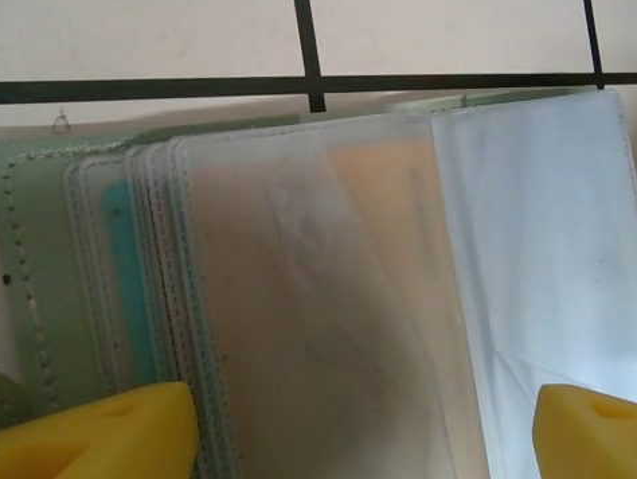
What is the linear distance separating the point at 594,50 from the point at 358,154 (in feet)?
0.339

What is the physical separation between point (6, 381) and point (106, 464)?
0.035 m

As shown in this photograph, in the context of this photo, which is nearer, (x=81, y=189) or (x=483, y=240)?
(x=81, y=189)

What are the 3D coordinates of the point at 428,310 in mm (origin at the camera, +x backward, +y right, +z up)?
(-114, 24, -15)

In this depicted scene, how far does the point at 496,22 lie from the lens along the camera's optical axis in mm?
142

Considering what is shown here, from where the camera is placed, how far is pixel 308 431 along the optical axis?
102 millimetres

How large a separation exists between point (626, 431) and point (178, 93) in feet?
0.317

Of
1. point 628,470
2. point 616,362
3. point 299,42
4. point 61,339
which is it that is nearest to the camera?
point 628,470

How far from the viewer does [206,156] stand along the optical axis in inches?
3.78

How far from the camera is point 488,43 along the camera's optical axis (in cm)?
14.1

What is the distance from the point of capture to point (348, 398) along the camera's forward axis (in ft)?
0.346

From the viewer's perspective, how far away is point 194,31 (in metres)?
0.108

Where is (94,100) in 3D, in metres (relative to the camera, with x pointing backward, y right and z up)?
(-0.101, -0.042, 0.026)

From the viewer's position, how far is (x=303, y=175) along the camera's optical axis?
0.338 ft

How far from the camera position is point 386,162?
0.111 meters

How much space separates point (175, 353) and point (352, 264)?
37 millimetres

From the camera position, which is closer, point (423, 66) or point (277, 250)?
point (277, 250)

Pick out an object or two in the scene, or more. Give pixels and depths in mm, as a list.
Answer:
- grey-green wallet [30, 279]: 95 mm
